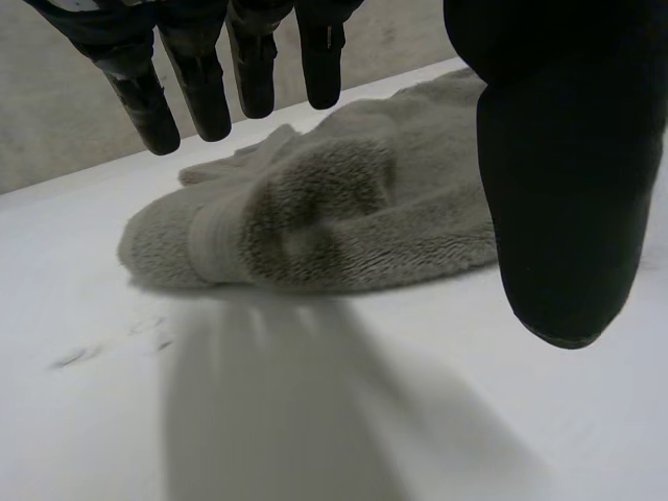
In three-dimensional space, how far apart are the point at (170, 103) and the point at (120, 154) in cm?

about 12.2 centimeters

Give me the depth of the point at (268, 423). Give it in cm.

about 15.0 centimeters

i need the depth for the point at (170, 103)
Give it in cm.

about 68.8 centimeters

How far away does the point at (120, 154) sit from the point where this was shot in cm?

about 69.2 centimeters

